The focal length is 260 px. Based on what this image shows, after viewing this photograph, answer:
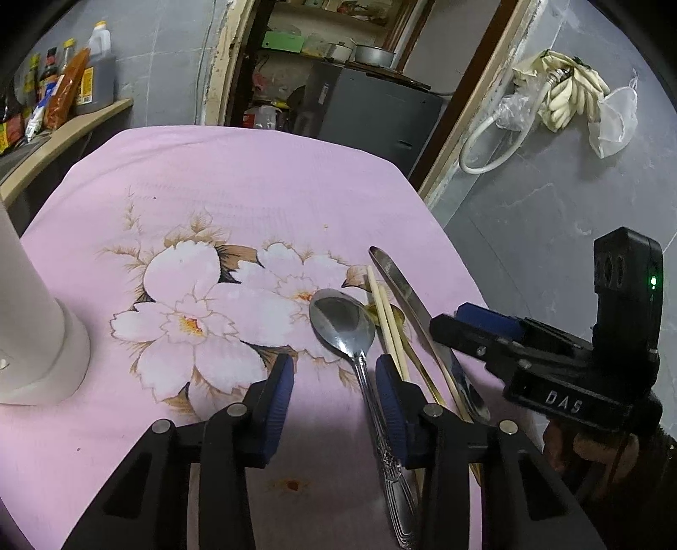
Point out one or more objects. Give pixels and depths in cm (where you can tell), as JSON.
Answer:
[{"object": "white holder", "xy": [29, 330]}, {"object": "wooden chopsticks", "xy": [386, 322], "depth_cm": 16.2}, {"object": "pink flowered cloth", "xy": [237, 191], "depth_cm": 20.7}, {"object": "gold utensil", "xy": [416, 360], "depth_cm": 15.5}, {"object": "steel knife", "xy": [405, 296], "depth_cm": 19.1}, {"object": "silver spoon", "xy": [350, 339], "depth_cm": 14.7}]

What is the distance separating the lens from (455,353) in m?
0.17

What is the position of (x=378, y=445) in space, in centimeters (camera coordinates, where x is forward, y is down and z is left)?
(11.3, 7.5, -2.1)

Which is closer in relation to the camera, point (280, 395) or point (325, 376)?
point (280, 395)

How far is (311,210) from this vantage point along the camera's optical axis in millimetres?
224

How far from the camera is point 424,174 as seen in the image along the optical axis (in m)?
0.80

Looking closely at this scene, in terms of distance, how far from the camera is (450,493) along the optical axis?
4.3cm

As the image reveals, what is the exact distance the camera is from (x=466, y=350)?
135 millimetres

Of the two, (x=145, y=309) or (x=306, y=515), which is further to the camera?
(x=145, y=309)

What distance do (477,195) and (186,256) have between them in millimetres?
874

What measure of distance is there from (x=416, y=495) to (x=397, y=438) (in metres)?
0.06

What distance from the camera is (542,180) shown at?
486 millimetres

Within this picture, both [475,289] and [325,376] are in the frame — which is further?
[475,289]

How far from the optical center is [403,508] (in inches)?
3.62

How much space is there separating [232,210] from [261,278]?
2.97 inches

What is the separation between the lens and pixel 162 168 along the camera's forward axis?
0.632 ft

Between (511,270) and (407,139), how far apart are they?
73.1 centimetres

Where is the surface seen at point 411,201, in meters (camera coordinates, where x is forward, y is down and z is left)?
(0.311, -0.120, -0.099)
